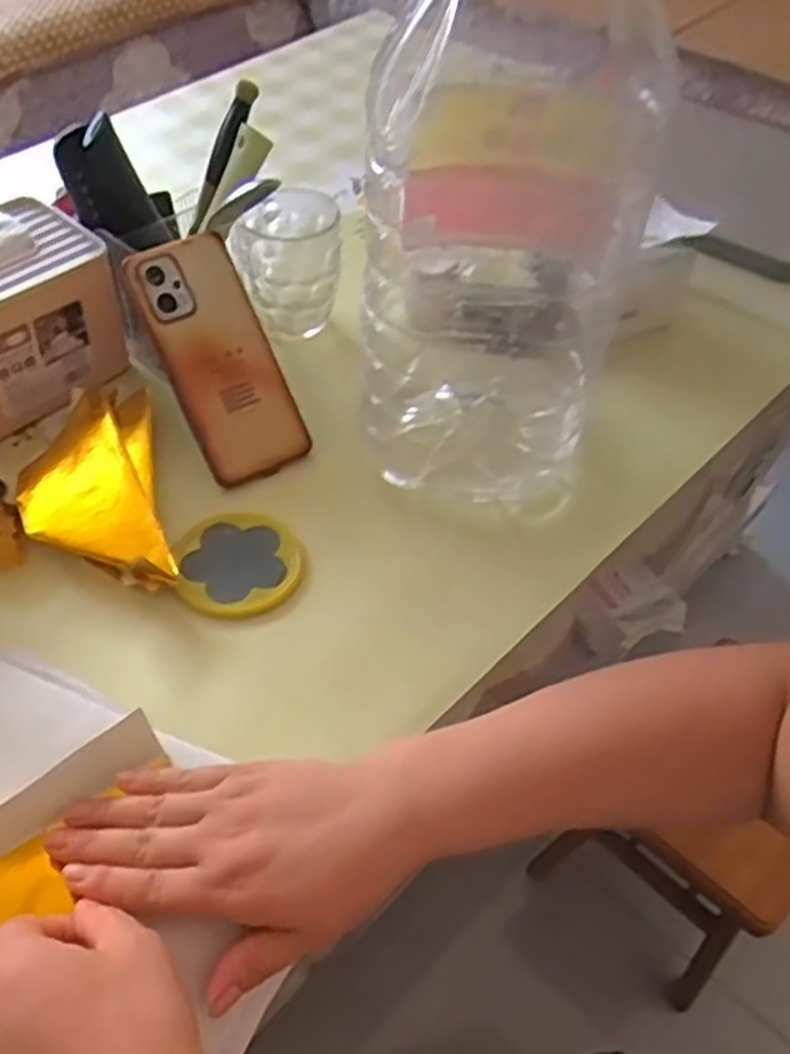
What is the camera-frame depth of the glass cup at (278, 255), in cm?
64.0
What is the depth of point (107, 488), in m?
0.519
